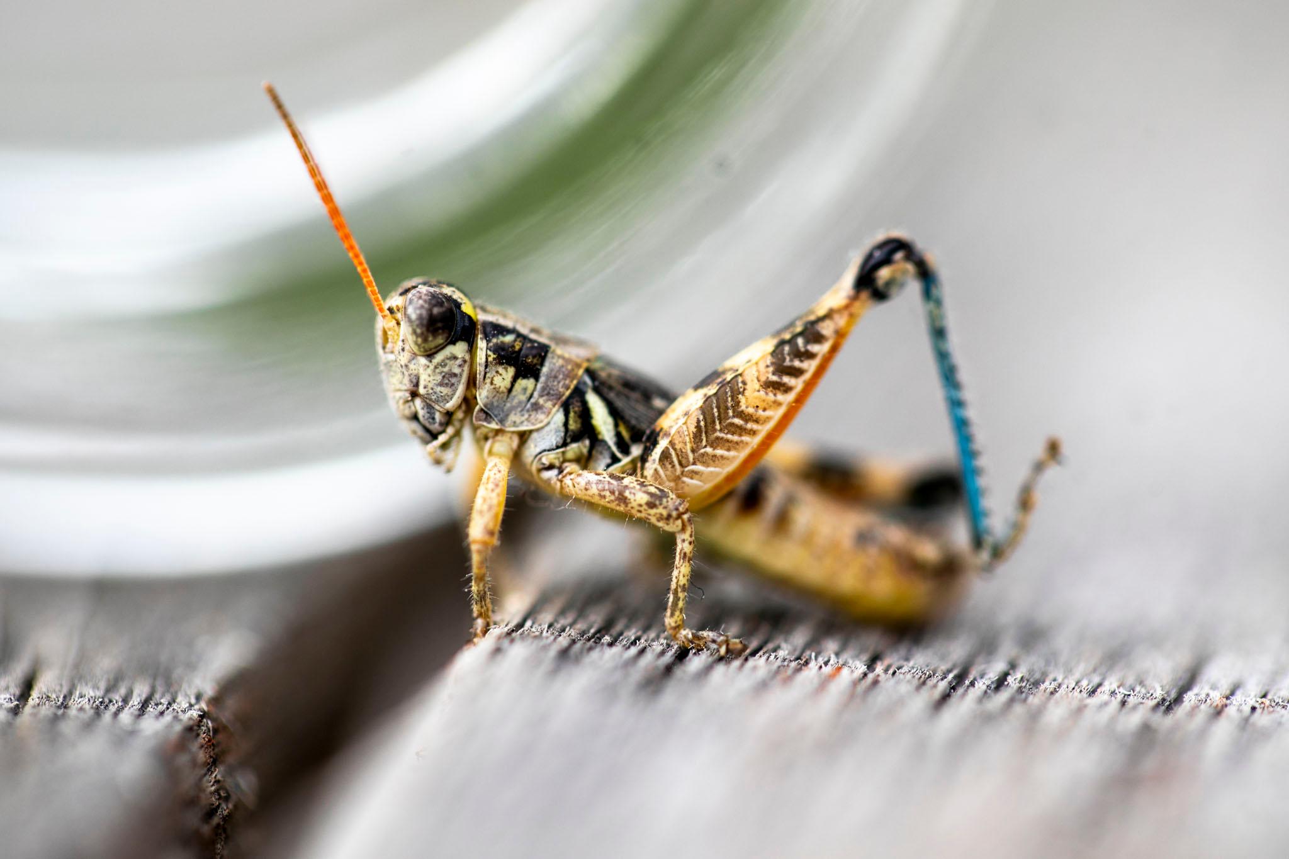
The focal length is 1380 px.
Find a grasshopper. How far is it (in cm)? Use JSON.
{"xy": [690, 445], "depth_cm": 4.3}
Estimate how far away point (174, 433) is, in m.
0.05
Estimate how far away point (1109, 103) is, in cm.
5.0
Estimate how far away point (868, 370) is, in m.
0.05
